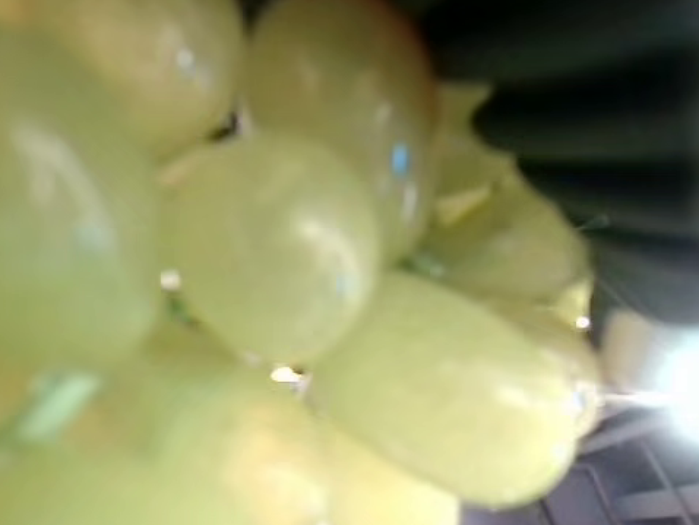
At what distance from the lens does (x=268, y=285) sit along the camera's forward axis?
0.202 ft

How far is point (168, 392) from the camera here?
0.191 feet

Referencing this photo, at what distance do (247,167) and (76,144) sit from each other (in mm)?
20

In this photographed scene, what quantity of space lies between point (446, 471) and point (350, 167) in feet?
0.15

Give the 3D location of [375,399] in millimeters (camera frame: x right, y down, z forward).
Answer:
(4, 21, 67)

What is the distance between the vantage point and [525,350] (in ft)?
0.21

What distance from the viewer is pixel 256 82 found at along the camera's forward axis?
2.60 inches

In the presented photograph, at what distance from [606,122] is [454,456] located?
0.05m

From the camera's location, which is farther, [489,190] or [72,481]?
[489,190]

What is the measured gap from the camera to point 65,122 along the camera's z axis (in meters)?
0.05

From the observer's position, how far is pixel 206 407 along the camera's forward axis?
5.9 cm

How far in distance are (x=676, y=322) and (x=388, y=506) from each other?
0.05 metres

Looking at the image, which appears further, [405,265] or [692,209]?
[405,265]

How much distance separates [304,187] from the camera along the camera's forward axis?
61 millimetres

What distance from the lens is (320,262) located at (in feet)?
0.20

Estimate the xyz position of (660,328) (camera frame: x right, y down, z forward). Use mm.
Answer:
(52, 11, 76)

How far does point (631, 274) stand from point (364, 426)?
4.7 cm

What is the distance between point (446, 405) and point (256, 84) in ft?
0.17

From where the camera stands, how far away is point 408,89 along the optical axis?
64 mm

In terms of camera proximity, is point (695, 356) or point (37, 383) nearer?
point (37, 383)

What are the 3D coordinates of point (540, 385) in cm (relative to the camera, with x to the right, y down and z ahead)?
(2.7, 1.7, 6.3)
